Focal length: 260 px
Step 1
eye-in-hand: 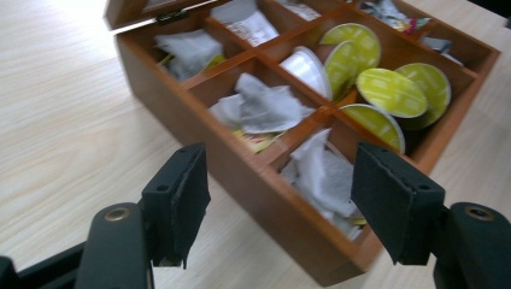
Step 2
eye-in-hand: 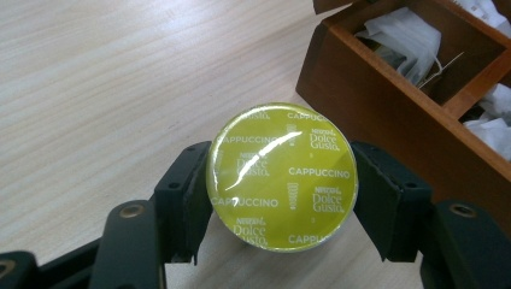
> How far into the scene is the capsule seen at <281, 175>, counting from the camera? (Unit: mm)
78 mm
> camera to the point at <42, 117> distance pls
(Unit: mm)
144 mm
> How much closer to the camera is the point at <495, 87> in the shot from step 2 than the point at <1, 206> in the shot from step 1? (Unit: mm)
31 mm
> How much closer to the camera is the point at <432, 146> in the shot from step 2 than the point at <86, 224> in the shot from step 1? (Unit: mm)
46 mm
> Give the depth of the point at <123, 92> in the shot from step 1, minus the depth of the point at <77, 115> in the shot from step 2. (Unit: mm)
63 mm
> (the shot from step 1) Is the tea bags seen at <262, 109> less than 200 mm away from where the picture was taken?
yes
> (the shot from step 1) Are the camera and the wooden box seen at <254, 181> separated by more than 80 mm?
yes
